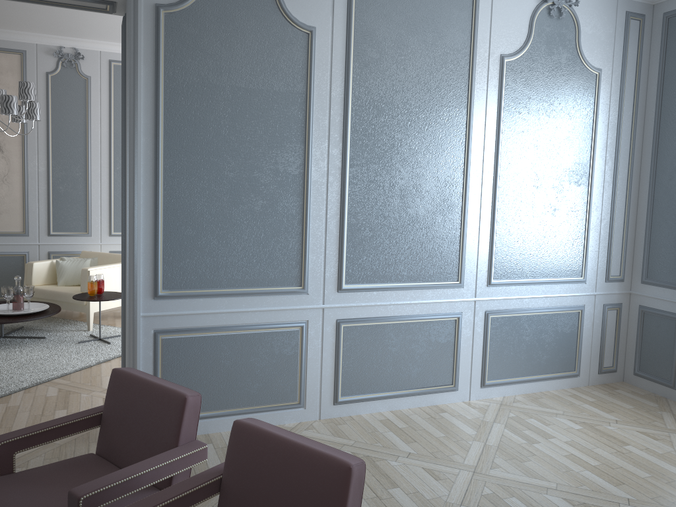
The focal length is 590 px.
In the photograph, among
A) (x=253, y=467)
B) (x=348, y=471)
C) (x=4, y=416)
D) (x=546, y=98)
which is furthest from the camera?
(x=546, y=98)

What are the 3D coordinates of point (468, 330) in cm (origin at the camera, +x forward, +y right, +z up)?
(370, 82, -55)

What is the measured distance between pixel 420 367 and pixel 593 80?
2220mm

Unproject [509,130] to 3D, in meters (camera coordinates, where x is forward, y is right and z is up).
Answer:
(3.67, 1.08, 0.71)

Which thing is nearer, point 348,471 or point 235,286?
point 348,471

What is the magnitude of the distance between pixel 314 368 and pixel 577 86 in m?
2.49

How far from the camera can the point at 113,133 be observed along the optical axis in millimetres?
6169

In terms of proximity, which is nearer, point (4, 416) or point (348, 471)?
point (348, 471)

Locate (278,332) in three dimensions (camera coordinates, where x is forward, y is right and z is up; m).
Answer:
(3.22, -0.33, -0.49)

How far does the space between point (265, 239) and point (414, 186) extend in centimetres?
95

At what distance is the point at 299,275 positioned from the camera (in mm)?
3234

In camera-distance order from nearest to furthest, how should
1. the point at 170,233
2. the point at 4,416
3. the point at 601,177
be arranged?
the point at 170,233
the point at 4,416
the point at 601,177

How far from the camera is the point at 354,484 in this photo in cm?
150

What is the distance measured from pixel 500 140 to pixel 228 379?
2158 mm

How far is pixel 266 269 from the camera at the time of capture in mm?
3159

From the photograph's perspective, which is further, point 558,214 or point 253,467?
point 558,214

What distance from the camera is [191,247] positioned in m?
3.00

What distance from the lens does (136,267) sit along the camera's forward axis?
9.54 feet

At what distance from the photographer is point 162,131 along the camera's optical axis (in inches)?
113

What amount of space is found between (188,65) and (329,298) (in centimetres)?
144

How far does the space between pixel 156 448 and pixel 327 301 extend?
150 cm

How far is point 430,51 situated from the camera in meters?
3.41

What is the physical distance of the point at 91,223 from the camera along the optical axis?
20.3ft
